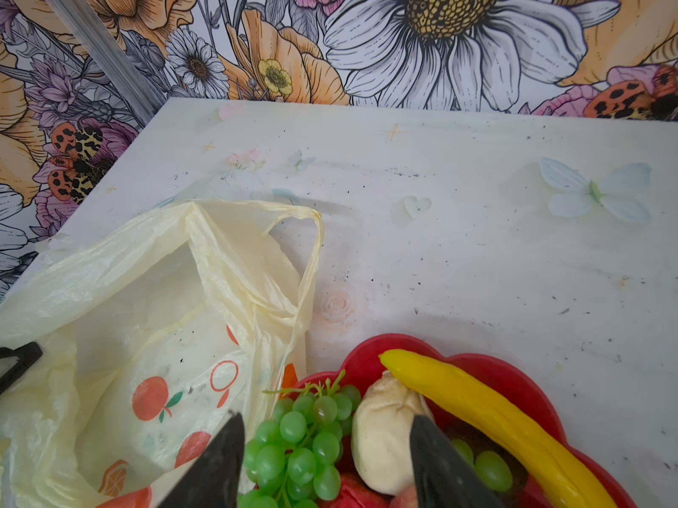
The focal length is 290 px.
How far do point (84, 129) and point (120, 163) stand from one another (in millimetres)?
107

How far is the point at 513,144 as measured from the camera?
1.264 ft

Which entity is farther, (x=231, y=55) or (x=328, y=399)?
(x=231, y=55)

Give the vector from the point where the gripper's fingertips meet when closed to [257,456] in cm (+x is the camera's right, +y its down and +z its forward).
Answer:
(-4.9, 7.0, 8.8)

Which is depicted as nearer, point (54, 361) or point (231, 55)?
point (54, 361)

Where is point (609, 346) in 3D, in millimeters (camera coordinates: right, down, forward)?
(236, 77, 257)

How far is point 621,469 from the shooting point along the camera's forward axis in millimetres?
216

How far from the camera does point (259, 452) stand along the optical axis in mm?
182

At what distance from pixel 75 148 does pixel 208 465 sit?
0.733 meters

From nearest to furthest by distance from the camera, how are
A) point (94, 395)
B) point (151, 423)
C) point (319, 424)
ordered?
point (319, 424) → point (151, 423) → point (94, 395)

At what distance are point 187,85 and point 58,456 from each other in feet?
2.023

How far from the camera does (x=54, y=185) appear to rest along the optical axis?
0.531 meters

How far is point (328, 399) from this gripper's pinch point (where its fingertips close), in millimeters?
124

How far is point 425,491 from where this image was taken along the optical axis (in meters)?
0.078

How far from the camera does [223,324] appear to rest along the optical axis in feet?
1.104

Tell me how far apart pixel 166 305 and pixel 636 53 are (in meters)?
0.610

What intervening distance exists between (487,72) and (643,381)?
359 millimetres

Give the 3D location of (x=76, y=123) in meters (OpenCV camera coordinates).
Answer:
(-0.515, -0.239, 0.551)

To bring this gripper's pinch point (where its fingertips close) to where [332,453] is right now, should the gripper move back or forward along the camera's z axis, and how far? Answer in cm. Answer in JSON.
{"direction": "forward", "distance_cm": 9.6}

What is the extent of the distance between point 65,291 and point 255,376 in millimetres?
192

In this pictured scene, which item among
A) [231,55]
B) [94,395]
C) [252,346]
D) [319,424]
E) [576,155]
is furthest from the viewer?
[231,55]

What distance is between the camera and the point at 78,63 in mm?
541

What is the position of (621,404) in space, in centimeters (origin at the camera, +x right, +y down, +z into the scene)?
(22.8, 11.5, 23.5)

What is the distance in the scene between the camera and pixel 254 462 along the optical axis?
0.181 m

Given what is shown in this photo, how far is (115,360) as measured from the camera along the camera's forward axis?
1.096 feet

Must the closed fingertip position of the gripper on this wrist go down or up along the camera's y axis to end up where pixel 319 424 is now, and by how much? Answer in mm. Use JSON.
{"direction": "down", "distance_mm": 59}

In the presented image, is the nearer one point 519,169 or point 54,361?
point 54,361
